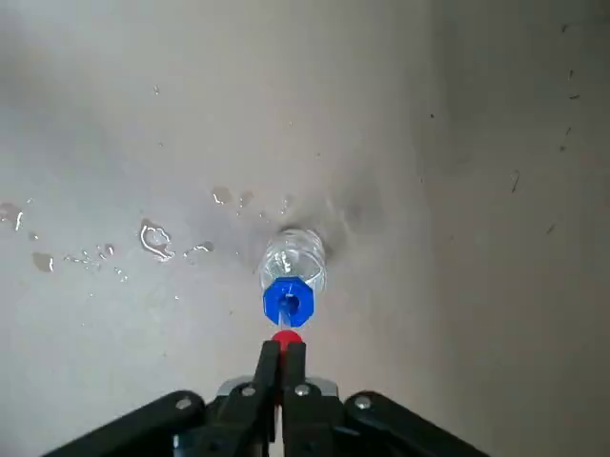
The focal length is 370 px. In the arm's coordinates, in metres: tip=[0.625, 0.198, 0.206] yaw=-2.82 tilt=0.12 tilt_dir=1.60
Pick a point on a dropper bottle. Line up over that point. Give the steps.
Dropper bottle: pixel (291, 272)
Where the gripper would land: (301, 264)
Offset right in the picture ≈ -0.007 m
Offset up in the picture ≈ -0.004 m
Picture right, in the arm's axes = (cos(yaw), sin(yaw)) = (cos(-2.82), sin(-2.82)) = (-0.949, -0.316)
Picture up, in the arm's axes = (-sin(yaw), cos(yaw)) = (0.316, -0.949)
Move = offset right × picture right + offset up × picture up = -0.007 × (-0.949, -0.316) + (-0.004) × (0.316, -0.949) = (0.005, 0.006) m
Target = tip + move = (0.625, 0.198) + (0.005, 0.006) = (0.630, 0.204) m
Distance to move = √(0.005² + 0.006²) = 0.008 m
Lined up before moving (within 0.02 m)? 0.008 < 0.02, so yes
